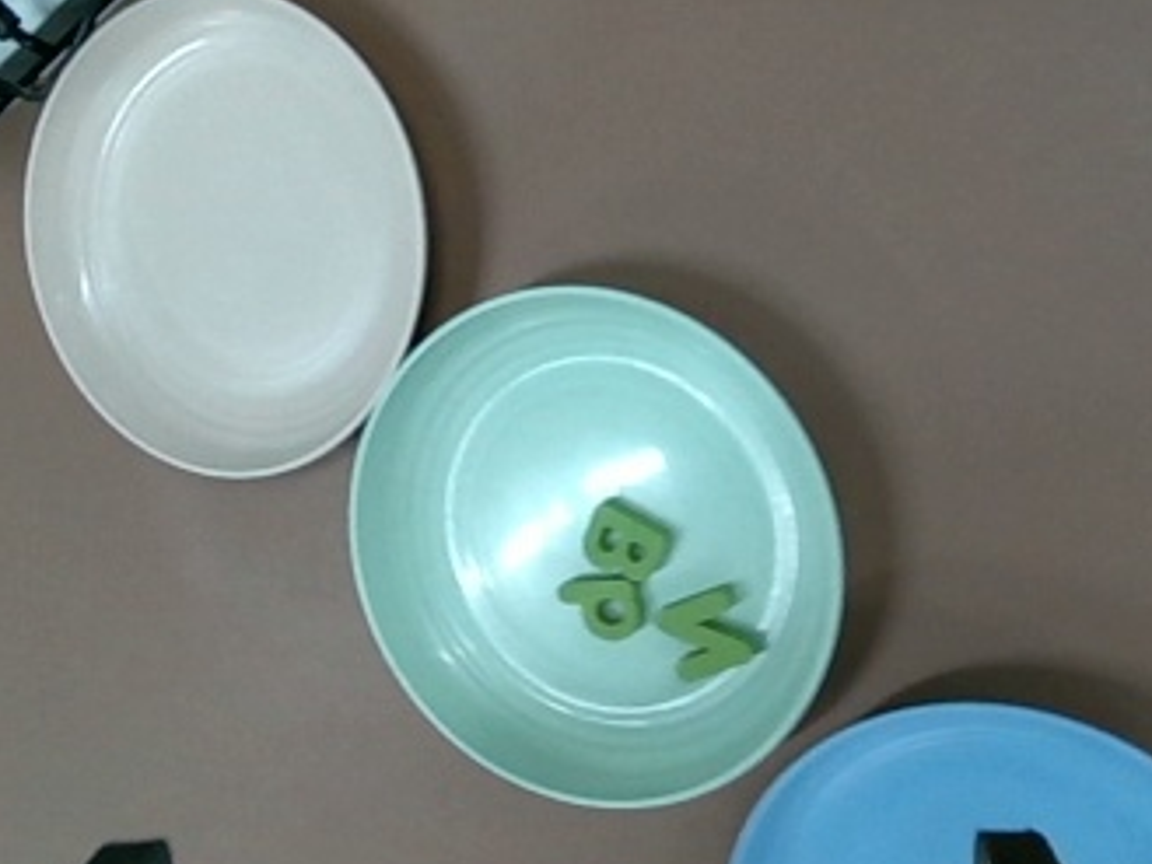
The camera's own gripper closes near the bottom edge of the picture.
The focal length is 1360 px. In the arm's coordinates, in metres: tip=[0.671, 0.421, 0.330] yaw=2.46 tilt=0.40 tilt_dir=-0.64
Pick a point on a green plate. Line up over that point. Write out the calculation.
Green plate: pixel (597, 529)
Going straight down, the gripper lands at: (999, 414)
Gap right in the image ≈ -0.146 m
Gap up in the image ≈ -0.050 m
Image right, in the arm's axes = (cos(yaw), sin(yaw)) = (cos(2.46), sin(2.46)) = (-0.777, 0.630)
Image up, in the arm's axes = (-sin(yaw), cos(yaw)) = (-0.630, -0.777)
Move = gap right × image right + gap up × image up = -0.146 × (-0.777, 0.630) + (-0.050) × (-0.630, -0.777) = (0.145, -0.053) m
Target = tip + move = (0.671, 0.421) + (0.145, -0.053) = (0.816, 0.368) m
Distance to move = √(0.145² + (-0.053)²) = 0.154 m
Lined up before the move (within 0.02 m)? 0.154 ≥ 0.02, so no
